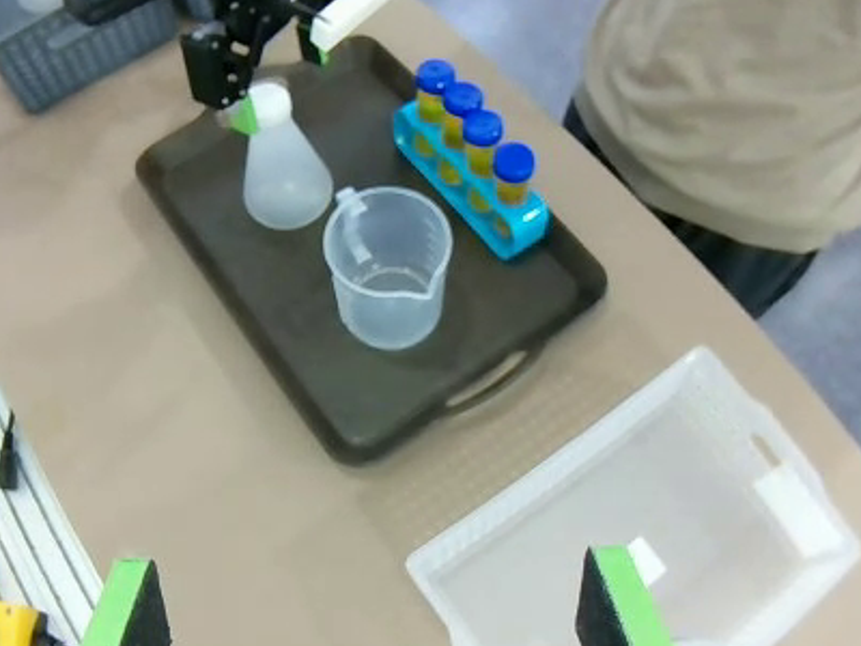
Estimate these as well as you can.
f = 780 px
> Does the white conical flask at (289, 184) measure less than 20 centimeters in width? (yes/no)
yes
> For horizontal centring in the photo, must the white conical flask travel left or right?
right
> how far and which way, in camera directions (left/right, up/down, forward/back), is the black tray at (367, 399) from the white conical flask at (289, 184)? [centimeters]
right: 6.7 centimeters / down: 18.6 centimeters / back: 1.9 centimeters
